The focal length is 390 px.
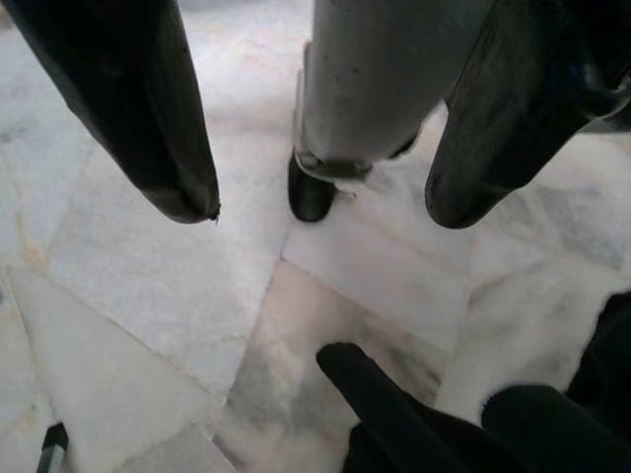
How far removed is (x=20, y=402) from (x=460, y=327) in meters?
0.66

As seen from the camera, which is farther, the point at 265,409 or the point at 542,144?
the point at 265,409

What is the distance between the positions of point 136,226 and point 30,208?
0.16m

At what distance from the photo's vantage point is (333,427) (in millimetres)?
595

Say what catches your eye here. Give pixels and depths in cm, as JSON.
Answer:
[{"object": "marble floor", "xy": [129, 325], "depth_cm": 58.0}]

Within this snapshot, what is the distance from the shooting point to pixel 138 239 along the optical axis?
59.1 centimetres

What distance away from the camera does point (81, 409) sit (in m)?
0.57

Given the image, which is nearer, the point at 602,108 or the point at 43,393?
the point at 602,108

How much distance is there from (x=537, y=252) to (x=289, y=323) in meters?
0.41

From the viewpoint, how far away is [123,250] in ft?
1.93

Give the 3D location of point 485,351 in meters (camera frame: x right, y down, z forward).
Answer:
(0.269, 0.169, 0.618)

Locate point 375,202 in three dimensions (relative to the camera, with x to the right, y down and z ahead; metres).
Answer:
(0.095, -0.065, 0.619)

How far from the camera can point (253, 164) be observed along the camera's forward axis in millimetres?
609

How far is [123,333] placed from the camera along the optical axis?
579 mm

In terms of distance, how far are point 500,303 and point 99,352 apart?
24.16 inches

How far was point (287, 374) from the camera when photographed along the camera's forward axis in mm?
593

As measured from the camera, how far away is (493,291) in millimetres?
625
